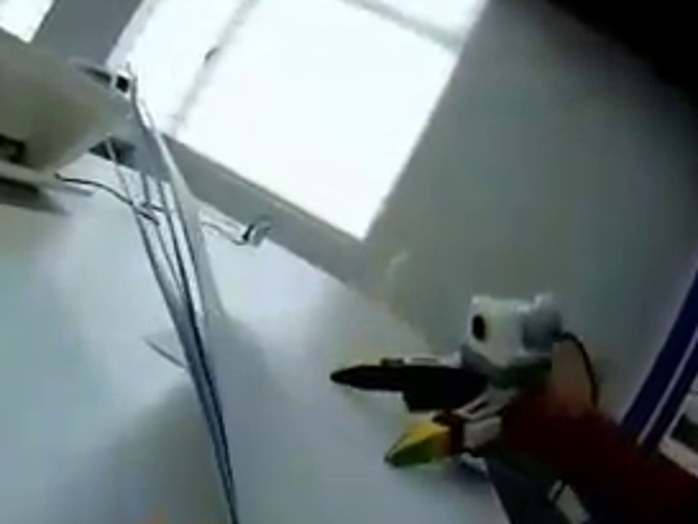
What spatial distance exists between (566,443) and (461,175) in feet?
7.400

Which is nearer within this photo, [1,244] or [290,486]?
[290,486]

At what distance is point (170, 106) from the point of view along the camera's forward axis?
2740 mm

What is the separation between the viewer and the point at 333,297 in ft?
4.110

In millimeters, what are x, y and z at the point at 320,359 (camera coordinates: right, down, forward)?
(-29, 103, 568)

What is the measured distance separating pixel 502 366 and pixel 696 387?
198.7 centimetres

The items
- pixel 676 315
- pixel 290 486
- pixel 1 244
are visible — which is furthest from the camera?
pixel 676 315

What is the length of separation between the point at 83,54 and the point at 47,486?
10.542 feet

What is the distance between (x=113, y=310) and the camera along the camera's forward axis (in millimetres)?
347

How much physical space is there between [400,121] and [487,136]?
0.446 meters

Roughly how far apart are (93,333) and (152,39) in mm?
2958

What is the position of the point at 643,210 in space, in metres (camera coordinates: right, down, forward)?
(1.545, -0.272, 2.497)

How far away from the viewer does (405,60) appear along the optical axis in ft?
8.792

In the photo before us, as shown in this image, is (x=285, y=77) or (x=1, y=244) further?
(x=285, y=77)

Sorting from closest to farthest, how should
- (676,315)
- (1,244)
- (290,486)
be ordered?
(290,486) → (1,244) → (676,315)

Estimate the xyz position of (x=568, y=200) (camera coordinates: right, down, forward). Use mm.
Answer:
(1112, -308, 2535)

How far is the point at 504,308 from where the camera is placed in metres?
0.447

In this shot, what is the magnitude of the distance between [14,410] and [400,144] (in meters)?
2.609

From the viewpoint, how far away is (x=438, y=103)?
102.88 inches

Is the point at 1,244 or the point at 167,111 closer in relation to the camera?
the point at 1,244

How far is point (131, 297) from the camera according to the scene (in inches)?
15.56

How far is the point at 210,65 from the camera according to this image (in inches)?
107.65

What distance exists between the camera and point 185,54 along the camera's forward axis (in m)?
2.744
